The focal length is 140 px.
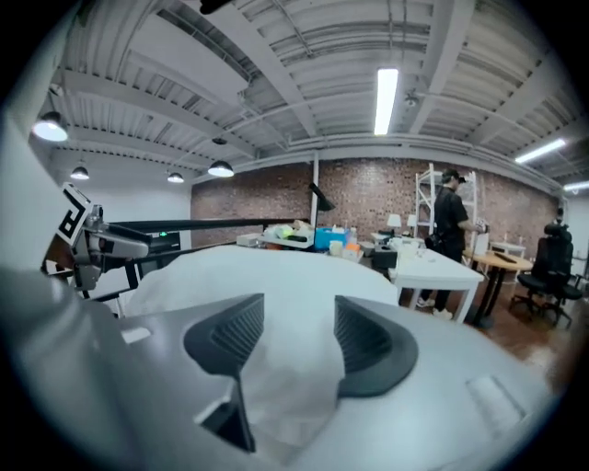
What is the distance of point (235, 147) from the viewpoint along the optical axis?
9.647ft

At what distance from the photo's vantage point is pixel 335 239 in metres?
1.111

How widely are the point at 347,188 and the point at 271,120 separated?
208.2cm

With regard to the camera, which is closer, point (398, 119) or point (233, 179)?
point (398, 119)

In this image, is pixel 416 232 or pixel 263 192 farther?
pixel 263 192

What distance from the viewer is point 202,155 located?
3727 millimetres

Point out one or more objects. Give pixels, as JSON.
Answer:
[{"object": "pillowcase", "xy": [275, 377]}, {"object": "standing person", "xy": [452, 221]}]

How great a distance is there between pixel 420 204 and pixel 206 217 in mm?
6465

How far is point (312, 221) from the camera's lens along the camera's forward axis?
2978 millimetres

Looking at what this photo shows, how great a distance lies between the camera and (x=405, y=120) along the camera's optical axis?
171.3 centimetres

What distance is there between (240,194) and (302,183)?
2.011m

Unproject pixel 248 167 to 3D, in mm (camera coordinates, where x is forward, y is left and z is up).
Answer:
(3840, 1444, 1845)

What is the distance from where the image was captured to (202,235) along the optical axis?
4974 mm

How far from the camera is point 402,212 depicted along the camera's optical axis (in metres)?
2.335

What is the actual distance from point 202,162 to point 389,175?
540.7 cm

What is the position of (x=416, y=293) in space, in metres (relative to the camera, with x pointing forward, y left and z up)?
(1.120, -1.277, -0.688)

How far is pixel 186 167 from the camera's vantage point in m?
4.684

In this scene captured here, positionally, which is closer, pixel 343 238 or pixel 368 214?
pixel 343 238
